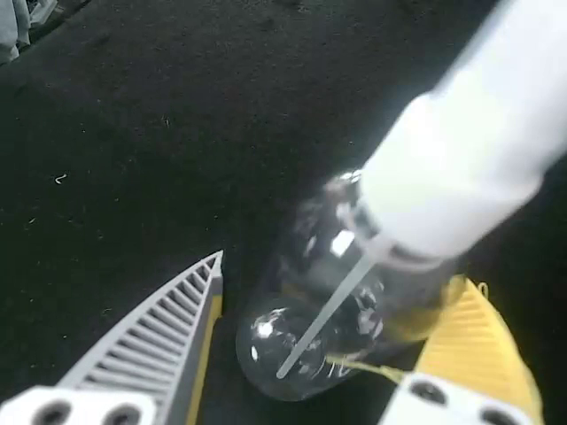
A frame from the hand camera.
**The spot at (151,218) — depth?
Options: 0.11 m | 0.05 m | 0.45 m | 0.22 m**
0.22 m

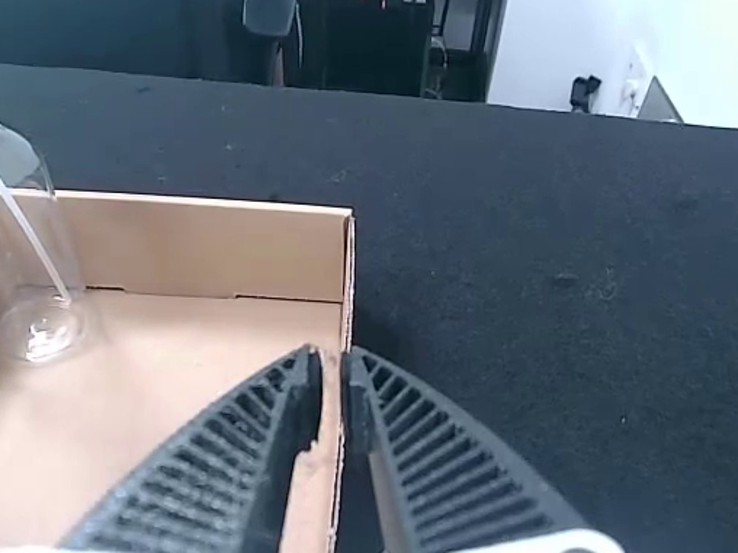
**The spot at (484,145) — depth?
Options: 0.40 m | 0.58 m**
0.40 m

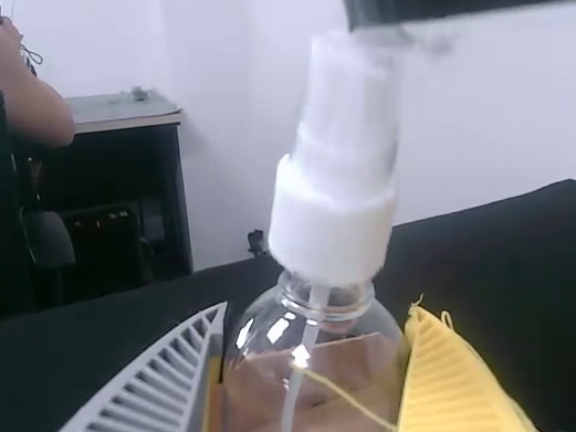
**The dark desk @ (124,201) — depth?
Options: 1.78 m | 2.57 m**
1.78 m

